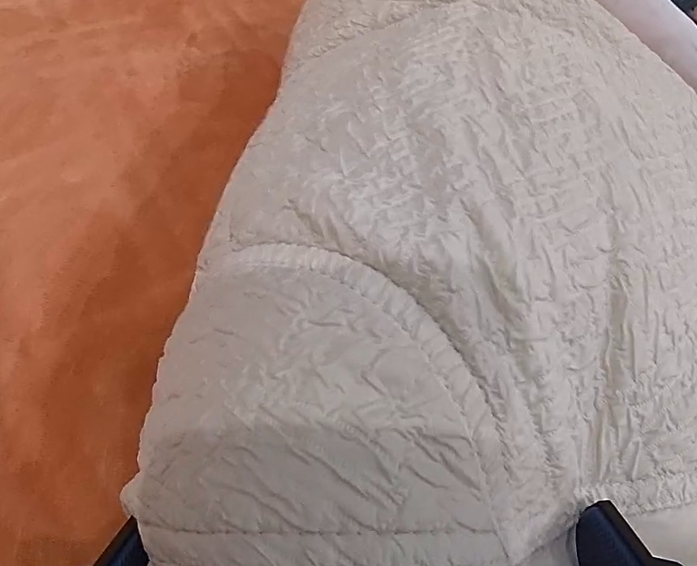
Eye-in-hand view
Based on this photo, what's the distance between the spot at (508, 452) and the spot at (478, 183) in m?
0.063 m.

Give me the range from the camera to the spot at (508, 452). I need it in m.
0.094 m.

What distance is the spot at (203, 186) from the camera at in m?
0.207 m.

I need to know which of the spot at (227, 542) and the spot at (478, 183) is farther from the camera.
The spot at (478, 183).

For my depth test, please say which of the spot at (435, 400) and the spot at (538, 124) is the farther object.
The spot at (538, 124).

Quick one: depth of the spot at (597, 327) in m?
0.113 m.

